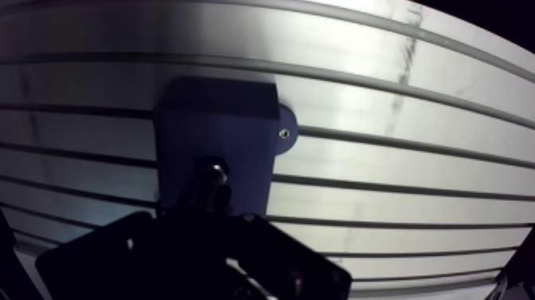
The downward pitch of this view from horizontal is 60°.
